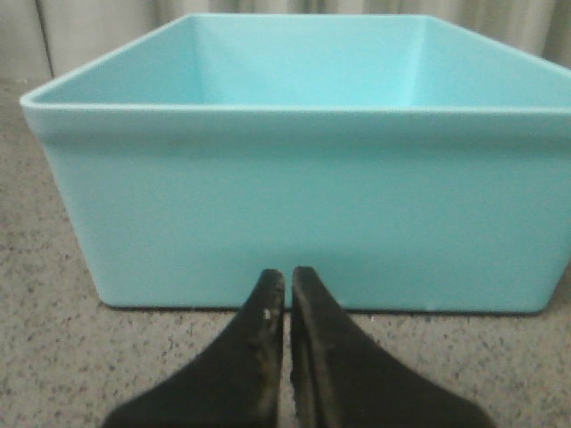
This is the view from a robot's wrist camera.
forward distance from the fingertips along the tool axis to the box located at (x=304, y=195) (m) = 0.070
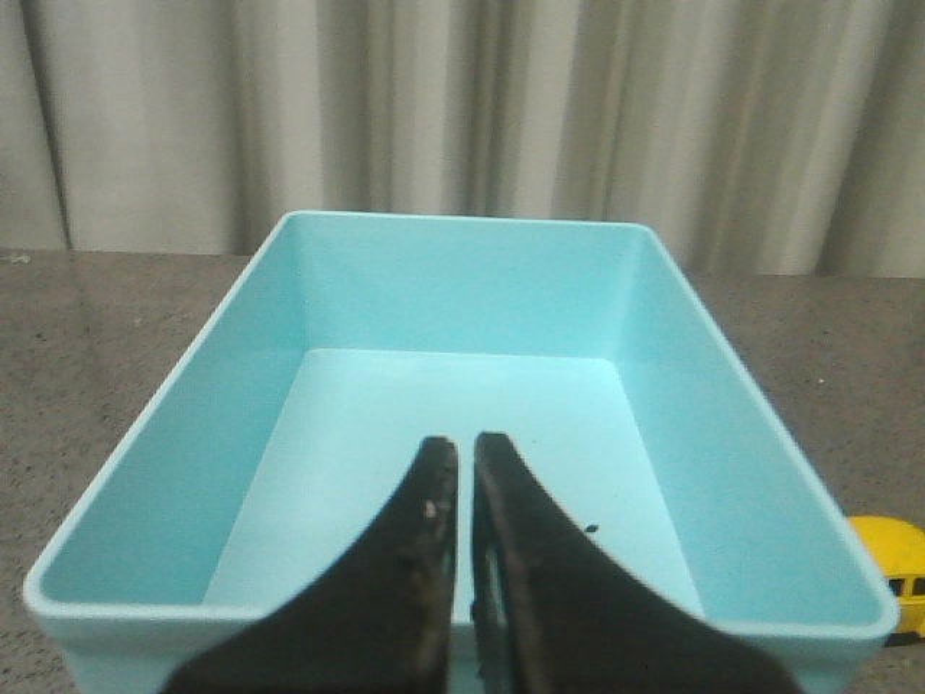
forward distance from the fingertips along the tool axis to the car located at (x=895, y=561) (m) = 0.152
